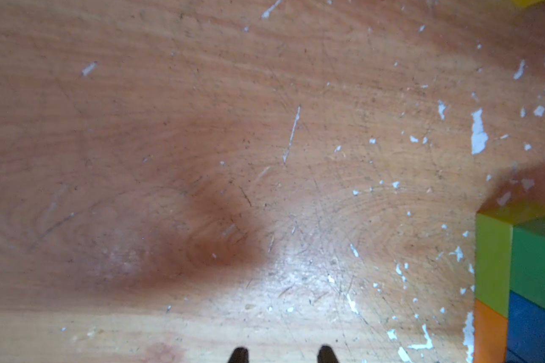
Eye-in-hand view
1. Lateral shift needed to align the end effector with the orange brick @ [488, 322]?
11.3 cm right
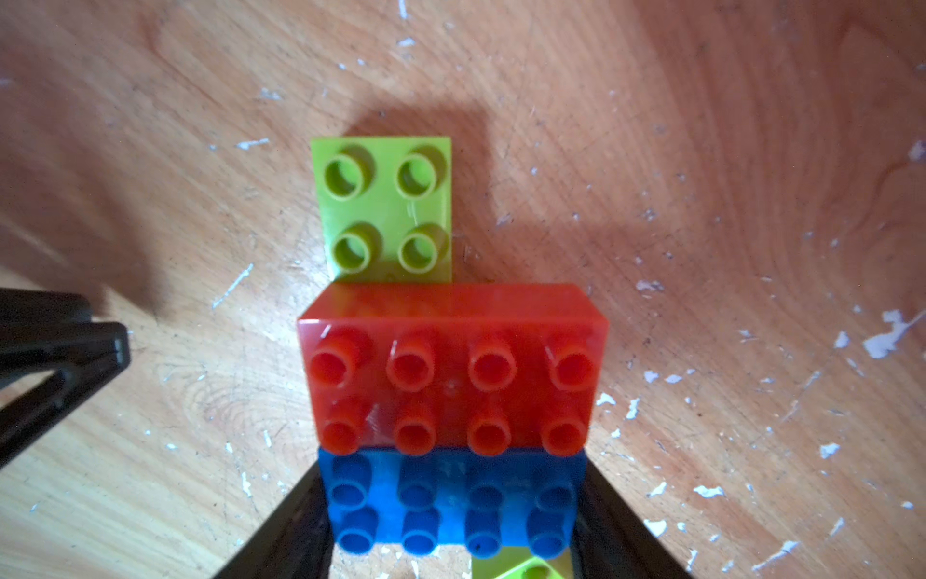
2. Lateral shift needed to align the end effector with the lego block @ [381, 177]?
1.8 cm left
